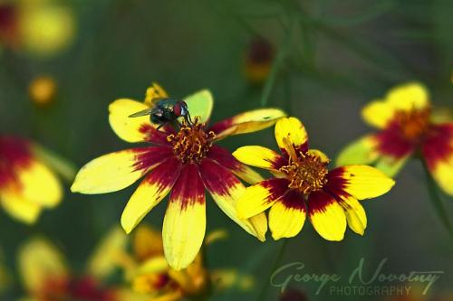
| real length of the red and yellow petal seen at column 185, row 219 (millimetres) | 22 |
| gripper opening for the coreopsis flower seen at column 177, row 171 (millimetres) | 38 |
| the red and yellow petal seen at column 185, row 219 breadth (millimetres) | 8 |
